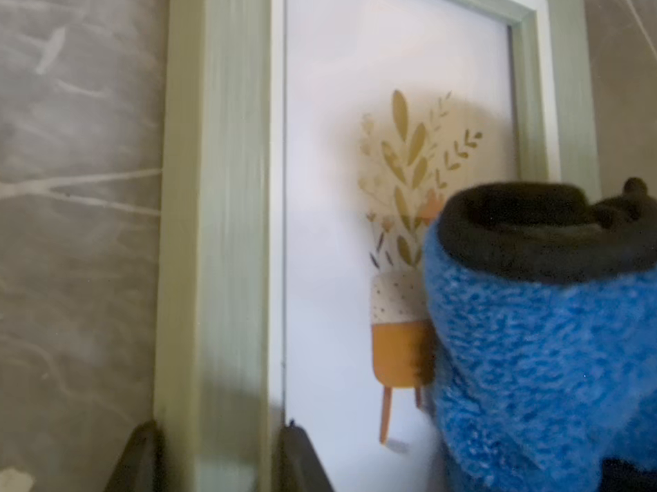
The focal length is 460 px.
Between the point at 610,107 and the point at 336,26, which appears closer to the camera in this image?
the point at 336,26

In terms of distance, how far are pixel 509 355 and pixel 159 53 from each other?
9.2 centimetres

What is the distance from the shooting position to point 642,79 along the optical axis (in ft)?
0.742

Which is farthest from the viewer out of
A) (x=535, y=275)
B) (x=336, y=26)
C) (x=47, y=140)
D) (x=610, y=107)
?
(x=610, y=107)

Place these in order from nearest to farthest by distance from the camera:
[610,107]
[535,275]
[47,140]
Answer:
[47,140], [535,275], [610,107]

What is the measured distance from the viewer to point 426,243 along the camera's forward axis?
0.117 m

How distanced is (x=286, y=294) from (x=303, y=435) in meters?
0.029

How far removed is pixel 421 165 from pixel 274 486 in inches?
3.35

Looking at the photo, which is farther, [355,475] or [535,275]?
[355,475]

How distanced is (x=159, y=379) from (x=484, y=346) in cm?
6.4

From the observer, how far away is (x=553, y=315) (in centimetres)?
10.0

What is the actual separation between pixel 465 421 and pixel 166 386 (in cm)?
6.7

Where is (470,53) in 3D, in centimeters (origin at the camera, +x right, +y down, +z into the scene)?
(4.1, -5.5, 15.2)

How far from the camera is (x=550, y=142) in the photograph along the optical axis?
6.51 inches

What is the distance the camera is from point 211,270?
8.9 centimetres

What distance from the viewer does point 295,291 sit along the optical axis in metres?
0.113

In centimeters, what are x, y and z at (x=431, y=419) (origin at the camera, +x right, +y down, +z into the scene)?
(2.4, 4.2, 13.9)

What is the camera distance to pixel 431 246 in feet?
0.375

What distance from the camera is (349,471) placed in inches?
4.82

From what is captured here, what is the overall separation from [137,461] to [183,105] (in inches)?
2.54

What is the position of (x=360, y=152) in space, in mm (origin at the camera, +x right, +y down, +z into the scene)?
(7, -23, 125)

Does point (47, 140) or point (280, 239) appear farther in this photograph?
point (280, 239)

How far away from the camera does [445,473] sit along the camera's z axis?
0.140 meters
